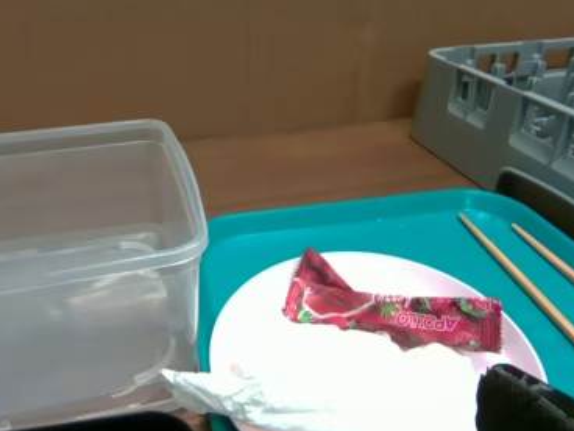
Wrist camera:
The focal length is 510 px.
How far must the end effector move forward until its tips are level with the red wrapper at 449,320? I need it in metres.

0.159 metres

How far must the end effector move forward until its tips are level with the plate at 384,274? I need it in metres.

0.232 metres

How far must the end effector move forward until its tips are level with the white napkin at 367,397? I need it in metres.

0.123 metres

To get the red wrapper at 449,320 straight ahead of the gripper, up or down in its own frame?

Down

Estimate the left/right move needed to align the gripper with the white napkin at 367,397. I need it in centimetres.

Right: 6.8 centimetres

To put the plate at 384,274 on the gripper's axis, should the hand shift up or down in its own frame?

Down

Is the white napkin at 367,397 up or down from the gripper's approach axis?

Down

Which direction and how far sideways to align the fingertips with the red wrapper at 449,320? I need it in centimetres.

Right: 12.0 centimetres

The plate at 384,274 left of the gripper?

No

